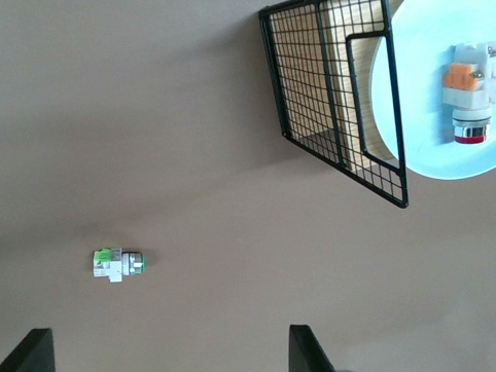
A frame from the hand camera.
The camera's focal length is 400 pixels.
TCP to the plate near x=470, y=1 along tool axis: 0.178 metres.
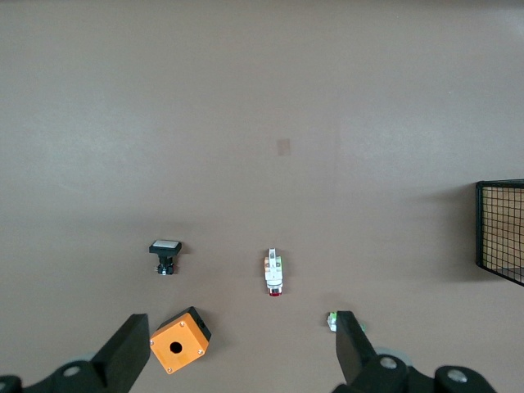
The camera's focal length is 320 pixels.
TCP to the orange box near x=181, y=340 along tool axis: 0.358 metres.
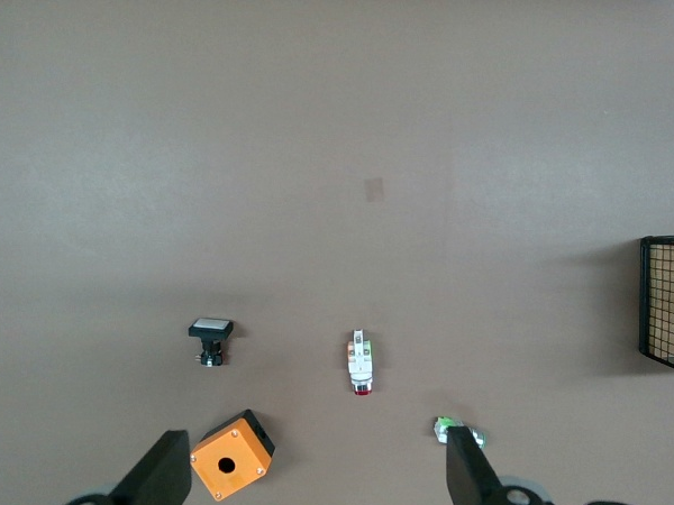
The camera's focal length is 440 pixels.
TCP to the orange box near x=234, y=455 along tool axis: 0.360 metres.
